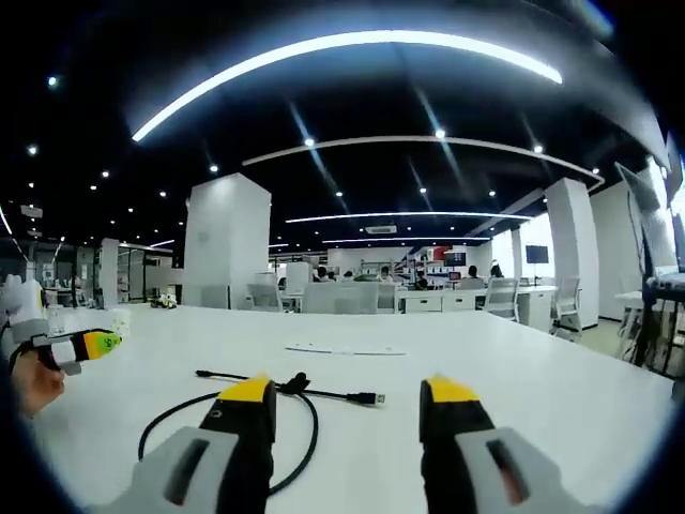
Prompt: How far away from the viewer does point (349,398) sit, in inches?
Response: About 10.9 in

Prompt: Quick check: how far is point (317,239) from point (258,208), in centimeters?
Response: About 199.6 cm

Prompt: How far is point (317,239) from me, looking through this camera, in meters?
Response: About 5.252 m

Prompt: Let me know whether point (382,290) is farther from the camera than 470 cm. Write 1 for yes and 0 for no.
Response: 0

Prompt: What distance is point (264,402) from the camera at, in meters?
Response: About 0.083 m

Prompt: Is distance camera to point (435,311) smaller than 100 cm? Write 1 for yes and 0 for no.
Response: 0

